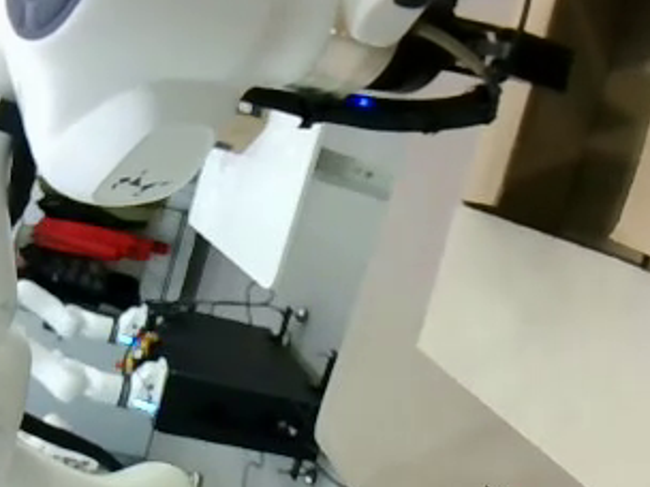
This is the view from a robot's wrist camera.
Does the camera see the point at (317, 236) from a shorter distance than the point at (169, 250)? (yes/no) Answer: Yes
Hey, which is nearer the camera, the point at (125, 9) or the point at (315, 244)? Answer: The point at (125, 9)
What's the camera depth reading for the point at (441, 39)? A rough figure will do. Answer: 0.4m
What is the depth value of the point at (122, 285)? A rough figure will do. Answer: 5.6m
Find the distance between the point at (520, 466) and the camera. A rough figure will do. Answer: 0.6m
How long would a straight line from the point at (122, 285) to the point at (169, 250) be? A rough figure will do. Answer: 0.4m
